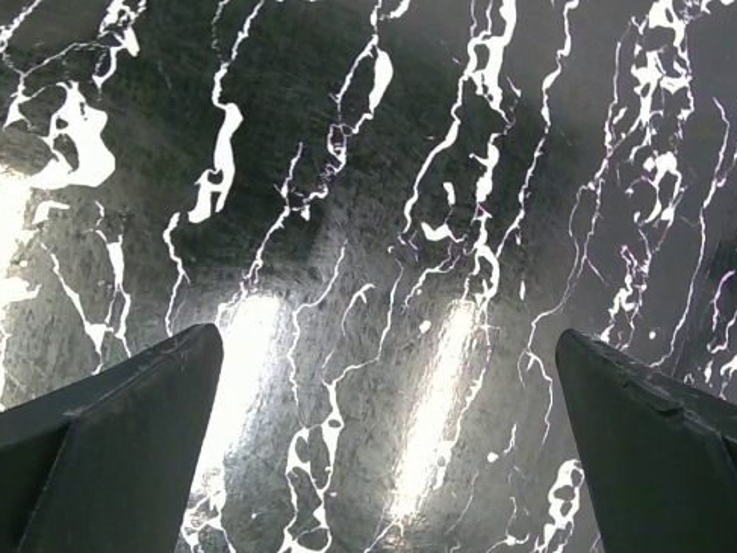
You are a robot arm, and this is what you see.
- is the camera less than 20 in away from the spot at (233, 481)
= Yes.
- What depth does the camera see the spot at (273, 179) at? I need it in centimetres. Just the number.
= 26.2
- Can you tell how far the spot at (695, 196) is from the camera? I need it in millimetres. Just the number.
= 346
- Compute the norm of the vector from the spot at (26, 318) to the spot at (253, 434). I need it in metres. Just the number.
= 0.107
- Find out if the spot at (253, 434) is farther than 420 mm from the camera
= No.
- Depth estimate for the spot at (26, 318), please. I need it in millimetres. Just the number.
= 239
